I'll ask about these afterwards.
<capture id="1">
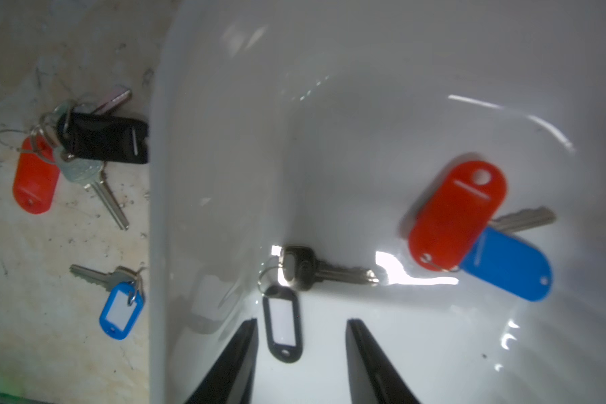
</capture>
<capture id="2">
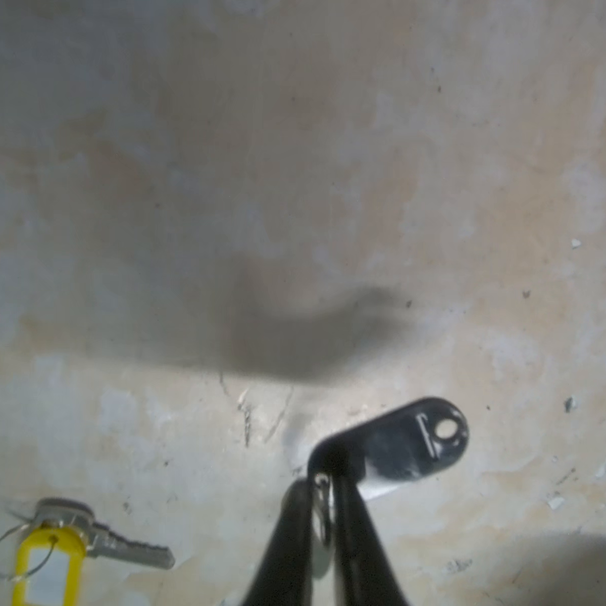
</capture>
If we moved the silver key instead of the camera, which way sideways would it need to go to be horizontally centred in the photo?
right
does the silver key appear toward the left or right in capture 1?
left
